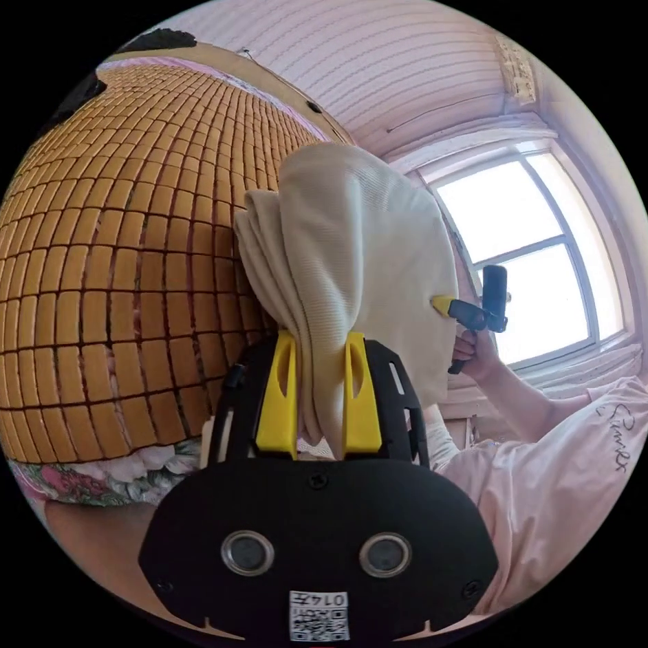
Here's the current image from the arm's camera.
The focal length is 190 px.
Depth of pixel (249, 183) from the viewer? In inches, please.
10.4 in.
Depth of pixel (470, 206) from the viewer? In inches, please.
59.3 in.
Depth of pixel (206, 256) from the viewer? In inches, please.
7.3 in.
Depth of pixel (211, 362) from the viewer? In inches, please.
6.5 in.
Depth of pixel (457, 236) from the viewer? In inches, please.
63.1 in.
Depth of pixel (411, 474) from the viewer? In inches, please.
1.7 in.
